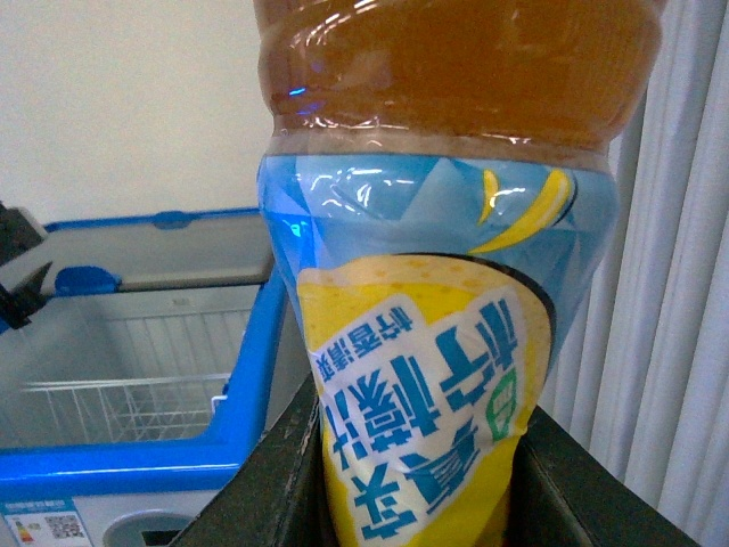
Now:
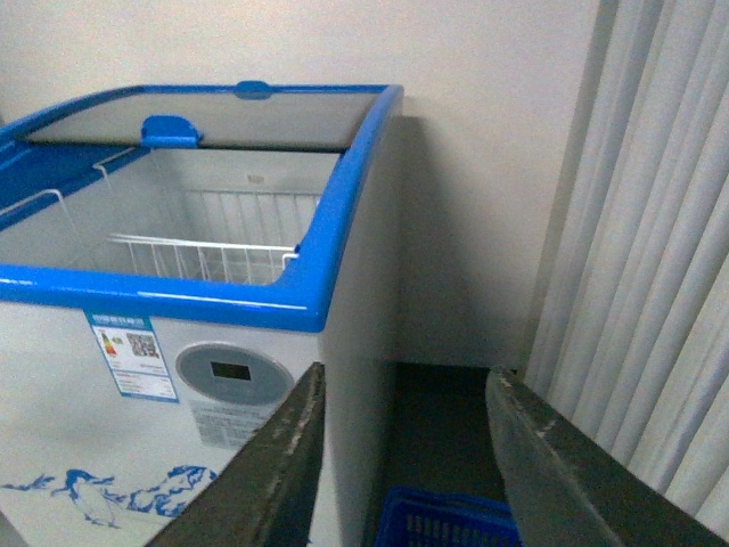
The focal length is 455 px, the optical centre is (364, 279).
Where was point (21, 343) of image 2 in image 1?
out of view
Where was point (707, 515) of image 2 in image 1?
out of view
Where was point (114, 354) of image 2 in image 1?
[31, 541]
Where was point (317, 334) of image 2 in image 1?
hidden
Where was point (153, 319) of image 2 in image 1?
[75, 498]
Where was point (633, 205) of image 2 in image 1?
hidden
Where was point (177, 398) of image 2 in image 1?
out of view
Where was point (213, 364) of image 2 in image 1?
[144, 533]
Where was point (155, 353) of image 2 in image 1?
[79, 533]
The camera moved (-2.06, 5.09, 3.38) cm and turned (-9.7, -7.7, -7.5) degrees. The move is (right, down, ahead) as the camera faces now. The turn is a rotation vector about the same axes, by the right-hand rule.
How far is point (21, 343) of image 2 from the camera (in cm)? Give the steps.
Same point in image 1: out of view, so can't triangulate
Depth by eye ≈ 45.5 cm
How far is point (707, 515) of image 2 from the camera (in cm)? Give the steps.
Same point in image 1: out of view, so can't triangulate
Depth by eye ≈ 44.7 cm
